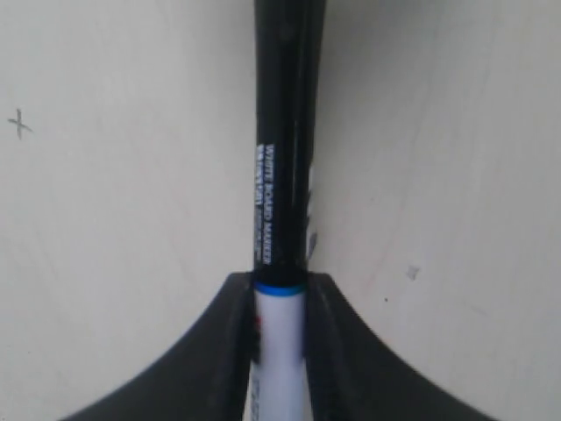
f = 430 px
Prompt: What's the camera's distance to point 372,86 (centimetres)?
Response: 12.0

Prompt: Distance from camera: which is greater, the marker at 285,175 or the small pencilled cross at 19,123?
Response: small pencilled cross

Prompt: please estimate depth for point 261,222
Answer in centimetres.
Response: 10.4

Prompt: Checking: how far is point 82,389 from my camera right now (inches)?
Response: 7.3

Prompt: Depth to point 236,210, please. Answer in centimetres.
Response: 14.1

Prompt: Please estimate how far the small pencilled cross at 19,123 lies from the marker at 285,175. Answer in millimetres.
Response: 104

